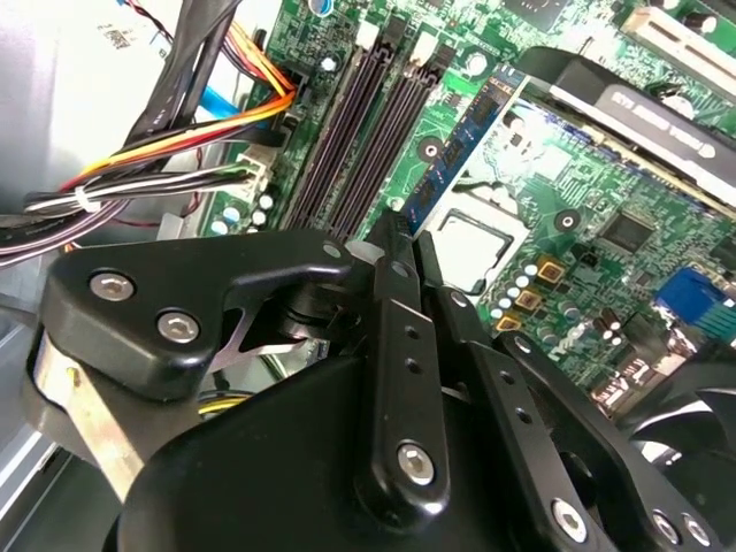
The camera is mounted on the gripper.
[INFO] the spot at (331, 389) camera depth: 8.1 cm
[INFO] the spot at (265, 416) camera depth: 6.9 cm
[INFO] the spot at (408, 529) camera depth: 6.1 cm
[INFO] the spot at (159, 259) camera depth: 8.5 cm
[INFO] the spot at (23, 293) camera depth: 19.3 cm
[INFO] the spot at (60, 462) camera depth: 22.1 cm
